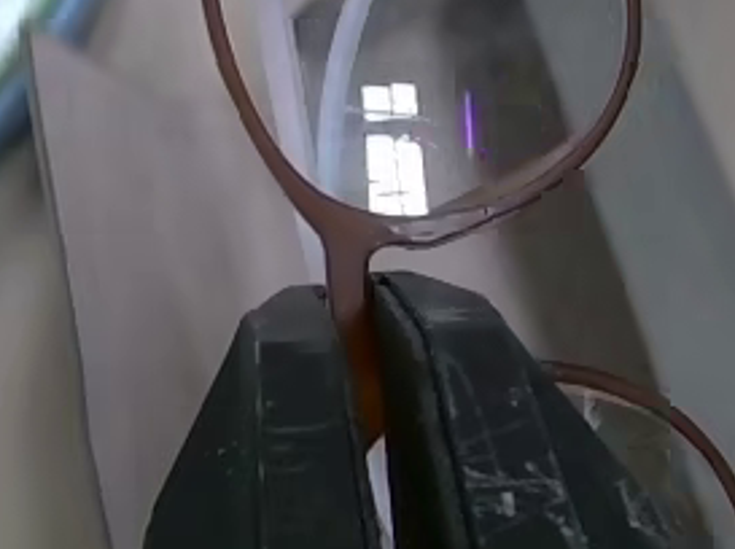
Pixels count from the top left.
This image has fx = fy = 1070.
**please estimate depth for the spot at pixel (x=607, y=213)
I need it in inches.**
6.8 in

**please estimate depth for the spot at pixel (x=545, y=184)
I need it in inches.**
5.2 in

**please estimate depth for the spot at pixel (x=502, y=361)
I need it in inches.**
3.2 in

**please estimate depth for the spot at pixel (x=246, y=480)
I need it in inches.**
2.8 in

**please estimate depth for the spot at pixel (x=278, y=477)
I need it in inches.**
2.8 in

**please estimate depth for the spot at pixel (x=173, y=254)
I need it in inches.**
7.0 in

